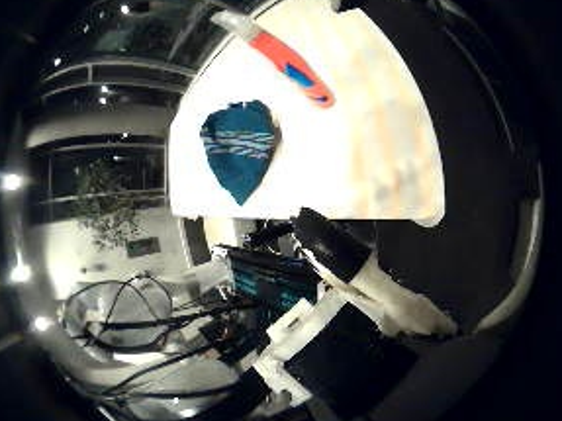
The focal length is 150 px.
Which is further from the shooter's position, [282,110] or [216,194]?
[216,194]

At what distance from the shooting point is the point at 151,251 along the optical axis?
216.5 cm

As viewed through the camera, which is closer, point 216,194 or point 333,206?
point 333,206

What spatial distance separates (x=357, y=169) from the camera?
0.851ft

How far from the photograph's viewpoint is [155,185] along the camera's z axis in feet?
7.900

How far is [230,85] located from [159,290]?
30.28 inches

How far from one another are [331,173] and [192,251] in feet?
10.558

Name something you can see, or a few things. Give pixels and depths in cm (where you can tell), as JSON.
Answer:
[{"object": "plant", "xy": [108, 196]}, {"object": "dark blue cloth", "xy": [235, 147], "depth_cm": 40.2}, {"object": "orange-red spray bottle", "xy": [284, 63]}, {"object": "white table", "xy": [382, 138], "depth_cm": 21.7}]

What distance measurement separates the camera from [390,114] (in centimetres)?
19.5

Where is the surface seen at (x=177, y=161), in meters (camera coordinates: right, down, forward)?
(-0.878, -0.407, 1.046)

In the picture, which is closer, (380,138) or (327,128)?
(380,138)

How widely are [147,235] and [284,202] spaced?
3.091 m

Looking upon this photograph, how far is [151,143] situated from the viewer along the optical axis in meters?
2.194

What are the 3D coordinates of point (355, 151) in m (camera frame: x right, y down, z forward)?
(0.144, -0.111, 0.255)

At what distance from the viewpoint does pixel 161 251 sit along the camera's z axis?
232.0 centimetres

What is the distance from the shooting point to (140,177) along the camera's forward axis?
2136 millimetres

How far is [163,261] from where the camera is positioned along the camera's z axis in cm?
232.7

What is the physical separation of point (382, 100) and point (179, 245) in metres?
3.459
